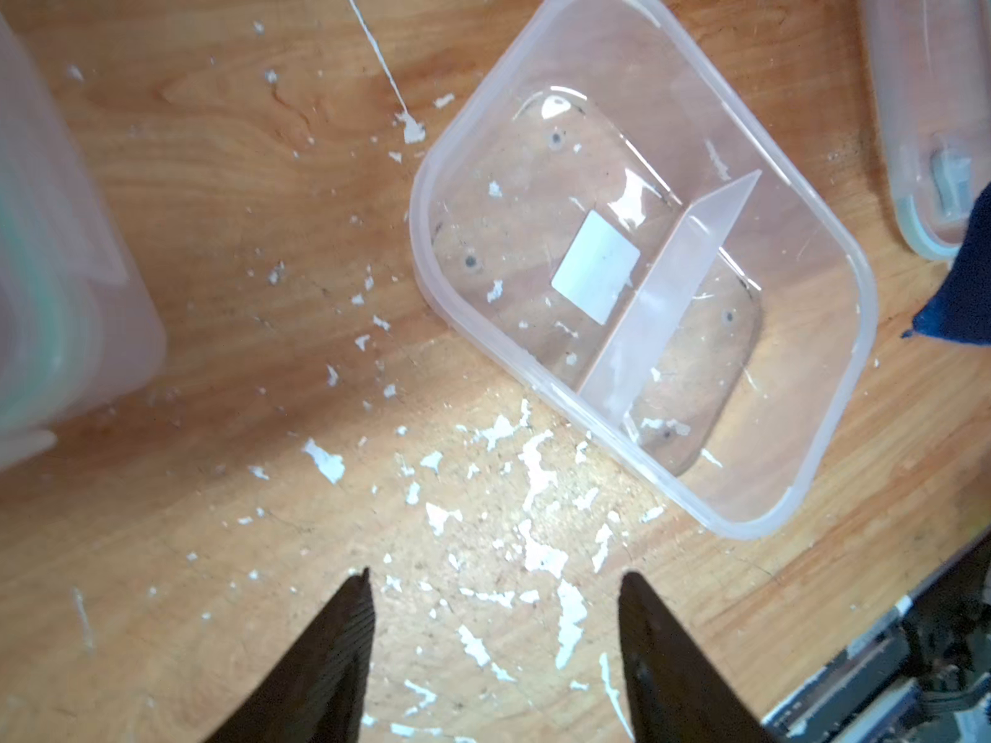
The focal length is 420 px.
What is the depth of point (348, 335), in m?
0.177
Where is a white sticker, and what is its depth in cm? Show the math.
Position in the image: (601, 259)
Edge pixels: (576, 305), (617, 230)
Apparent span = sqrt((617 - 576)**2 + (305 - 230)**2) = 85 px
Real span ~ 4.4 cm
Depth = focal length * real span / apparent span = 420 * 4.4 / 85 = 21.7 cm
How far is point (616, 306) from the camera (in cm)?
21.6
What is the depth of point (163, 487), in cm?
15.5
